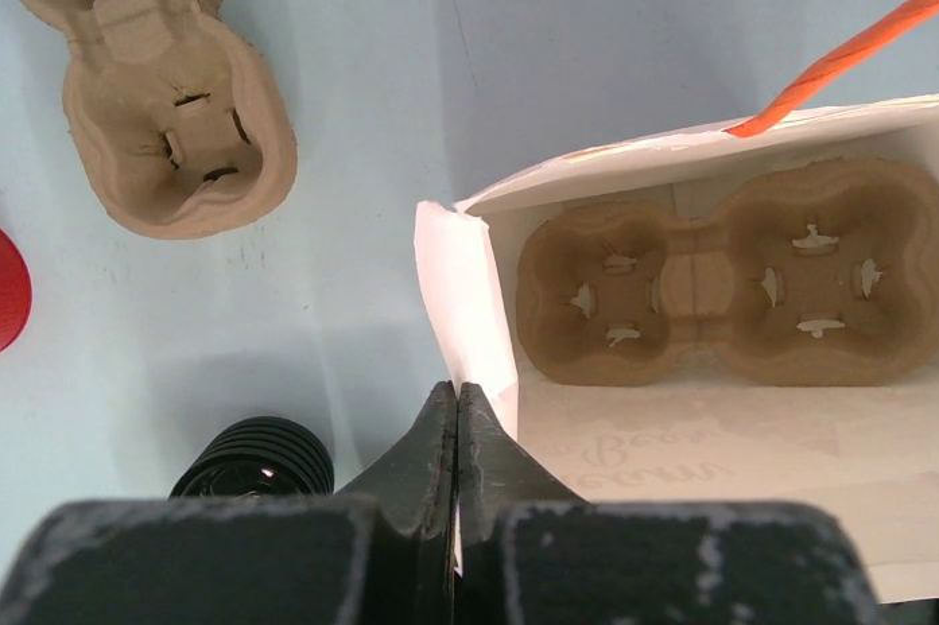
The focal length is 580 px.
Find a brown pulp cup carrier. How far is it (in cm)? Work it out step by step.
Location: (170, 94)
Endpoints: (73, 134), (264, 65)
Apparent size = sqrt((264 - 73)^2 + (134 - 65)^2) = 203 px
Physical size: about 10.7 cm
Depth = focal length * physical size / apparent size = 580 * 10.7 / 203 = 30.6 cm
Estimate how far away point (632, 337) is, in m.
0.345
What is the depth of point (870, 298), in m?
0.261
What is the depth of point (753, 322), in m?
0.288
